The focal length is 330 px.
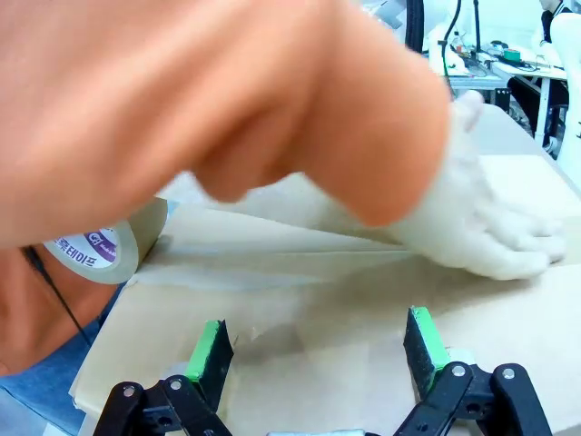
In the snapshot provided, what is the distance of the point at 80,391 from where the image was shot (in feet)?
0.433

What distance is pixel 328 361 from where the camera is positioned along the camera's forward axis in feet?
0.428

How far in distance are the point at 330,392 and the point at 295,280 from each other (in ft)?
0.220

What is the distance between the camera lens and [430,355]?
0.099m

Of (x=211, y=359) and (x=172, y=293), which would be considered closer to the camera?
(x=211, y=359)

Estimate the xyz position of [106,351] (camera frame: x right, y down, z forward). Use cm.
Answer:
(-9.9, 6.9, 14.9)

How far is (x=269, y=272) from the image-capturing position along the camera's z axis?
0.181 metres

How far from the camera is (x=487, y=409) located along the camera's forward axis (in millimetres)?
79

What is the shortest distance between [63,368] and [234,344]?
1.094 feet

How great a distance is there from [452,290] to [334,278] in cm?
6.2

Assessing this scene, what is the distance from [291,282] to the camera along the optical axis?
17.2 centimetres

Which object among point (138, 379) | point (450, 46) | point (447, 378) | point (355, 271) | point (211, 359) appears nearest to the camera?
point (447, 378)

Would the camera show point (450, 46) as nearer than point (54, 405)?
No

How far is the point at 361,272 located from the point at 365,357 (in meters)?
0.052

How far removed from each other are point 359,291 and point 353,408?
0.203 ft

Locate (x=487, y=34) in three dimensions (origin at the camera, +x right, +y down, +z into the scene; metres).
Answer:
(1.881, -1.809, 2.380)

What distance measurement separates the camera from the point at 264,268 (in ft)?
0.605

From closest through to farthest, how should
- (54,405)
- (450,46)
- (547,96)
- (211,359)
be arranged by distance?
(211,359), (54,405), (547,96), (450,46)

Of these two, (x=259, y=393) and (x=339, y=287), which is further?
(x=339, y=287)

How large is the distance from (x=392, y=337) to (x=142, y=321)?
0.130 m

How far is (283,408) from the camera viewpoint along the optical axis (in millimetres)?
116

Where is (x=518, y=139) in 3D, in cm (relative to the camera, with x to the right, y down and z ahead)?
(41.9, -15.3, 48.8)

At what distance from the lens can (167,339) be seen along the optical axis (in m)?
0.152
